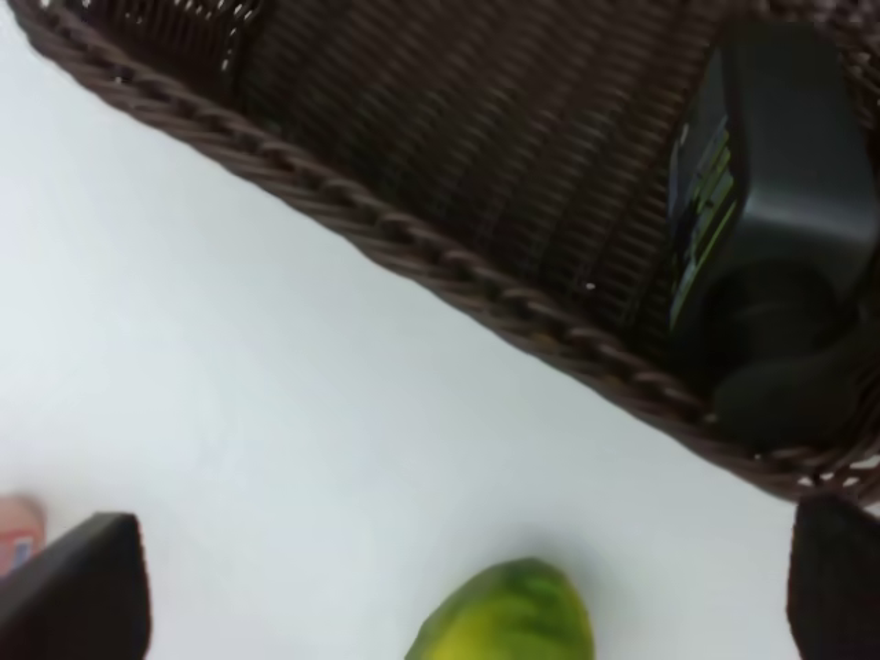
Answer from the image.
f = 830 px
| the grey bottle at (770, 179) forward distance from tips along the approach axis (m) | 0.11 |
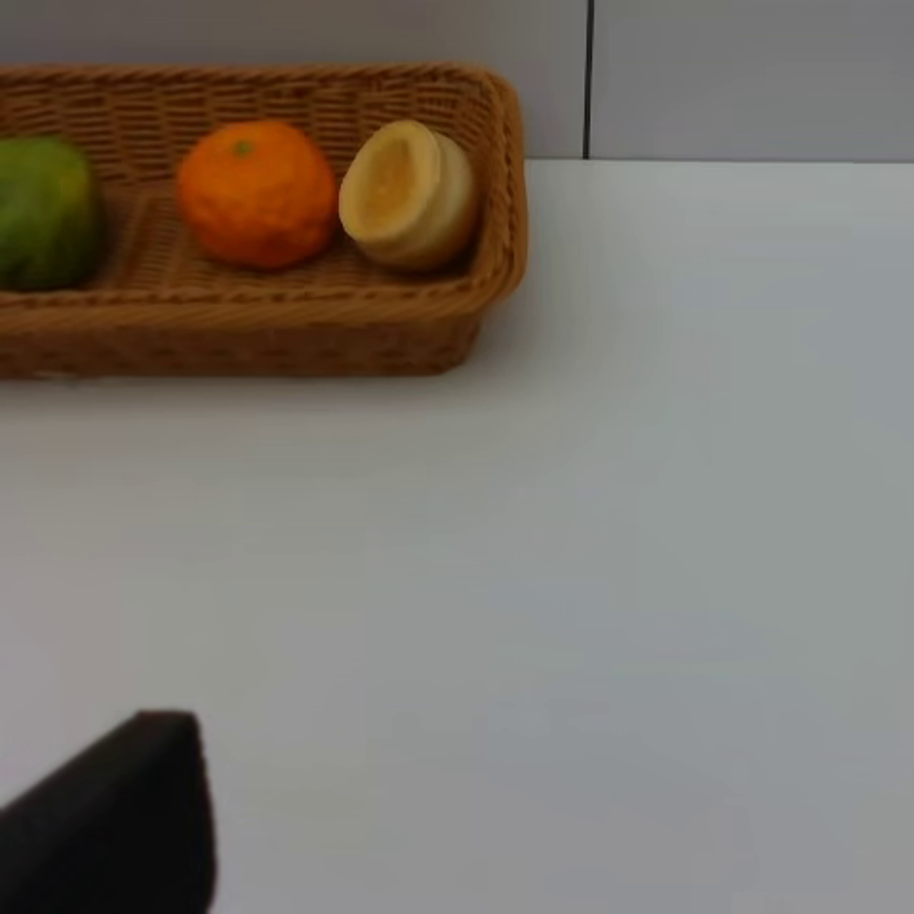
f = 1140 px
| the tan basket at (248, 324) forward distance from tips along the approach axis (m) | 0.37 |
